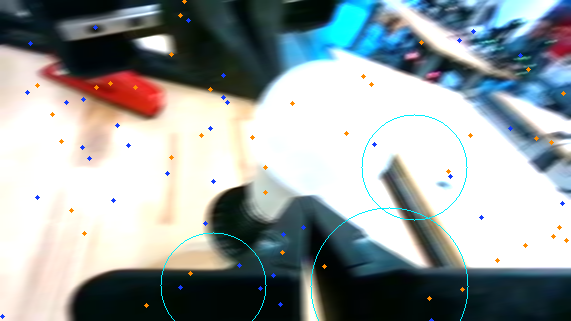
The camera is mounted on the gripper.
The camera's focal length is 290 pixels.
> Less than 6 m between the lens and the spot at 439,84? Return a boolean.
true
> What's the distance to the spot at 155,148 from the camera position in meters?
0.442 m
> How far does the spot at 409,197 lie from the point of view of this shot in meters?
0.600 m
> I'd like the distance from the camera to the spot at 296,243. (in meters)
0.069 m
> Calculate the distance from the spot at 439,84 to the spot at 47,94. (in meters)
3.611 m
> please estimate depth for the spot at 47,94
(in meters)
0.429 m
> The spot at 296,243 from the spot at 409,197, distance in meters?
0.592 m
